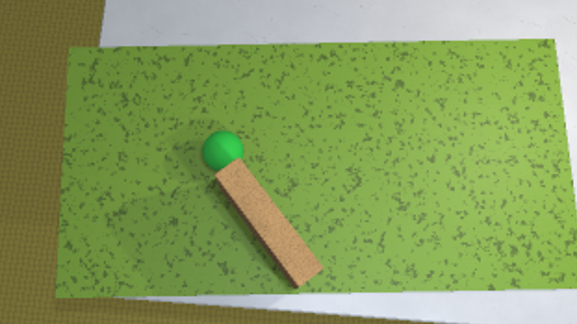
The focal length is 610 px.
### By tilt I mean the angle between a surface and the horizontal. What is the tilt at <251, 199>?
About 1°.

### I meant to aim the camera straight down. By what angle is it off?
About 14°.

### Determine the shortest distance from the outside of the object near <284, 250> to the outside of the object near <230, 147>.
About 0.7 centimetres.

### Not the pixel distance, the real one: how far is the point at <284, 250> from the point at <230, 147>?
About 14.3 centimetres.

